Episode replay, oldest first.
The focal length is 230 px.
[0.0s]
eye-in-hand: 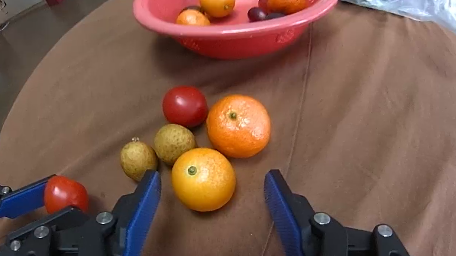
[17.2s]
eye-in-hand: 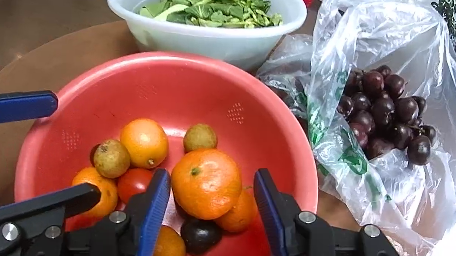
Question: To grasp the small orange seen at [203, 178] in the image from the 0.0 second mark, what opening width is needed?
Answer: 1.4 inches

